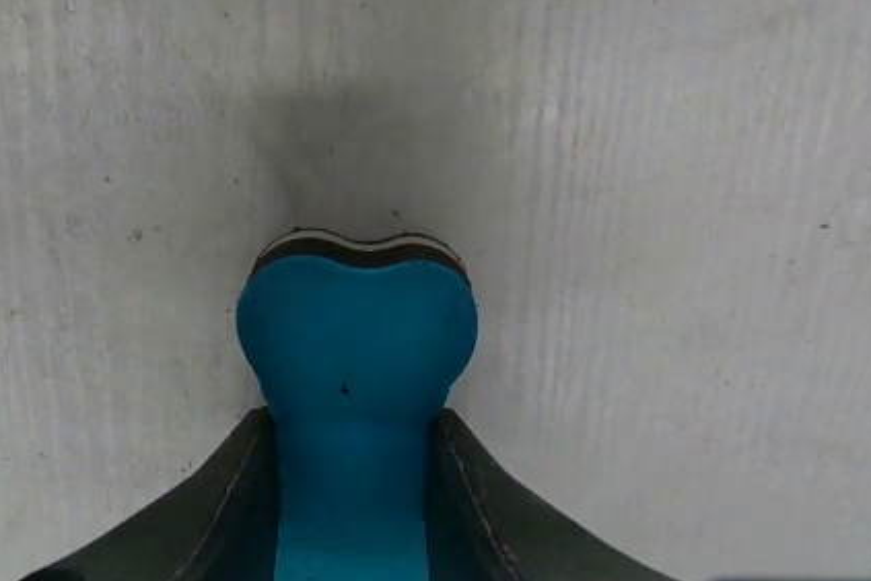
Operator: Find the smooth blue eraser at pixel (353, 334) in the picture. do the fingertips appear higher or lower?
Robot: In the picture, the fingertips appear lower than the smooth blue eraser at pixel (353, 334).
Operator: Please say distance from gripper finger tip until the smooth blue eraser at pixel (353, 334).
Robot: The smooth blue eraser at pixel (353, 334) is 26 millimeters away.
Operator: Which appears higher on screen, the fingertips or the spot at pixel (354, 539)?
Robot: In the photo, the fingertips appear higher than the spot at pixel (354, 539).
